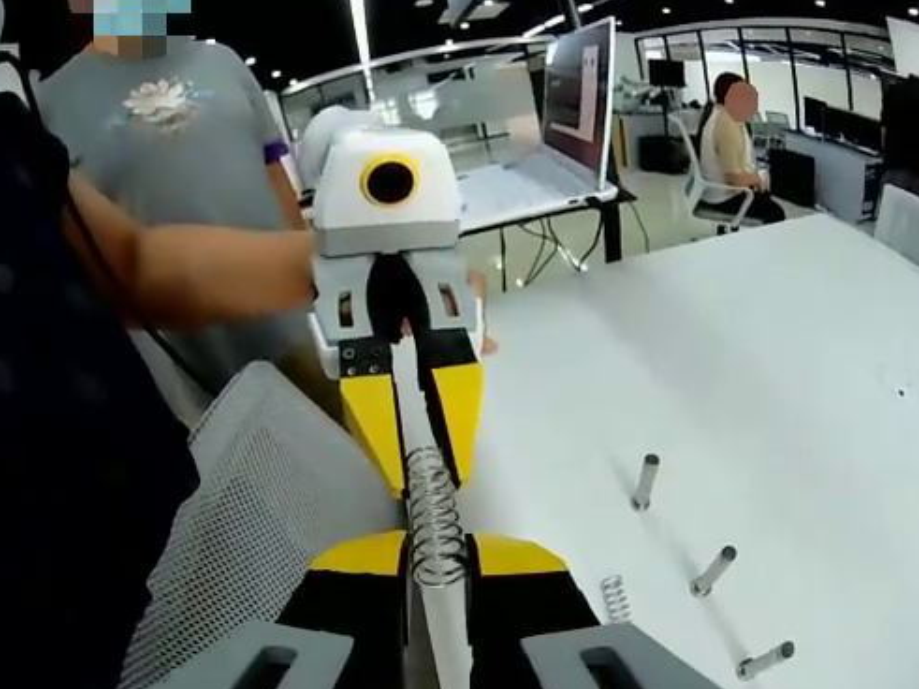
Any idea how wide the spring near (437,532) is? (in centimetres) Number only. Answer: 1.6
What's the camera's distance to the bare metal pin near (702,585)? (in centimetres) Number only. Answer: 18.6
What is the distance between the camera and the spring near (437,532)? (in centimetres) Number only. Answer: 11.5
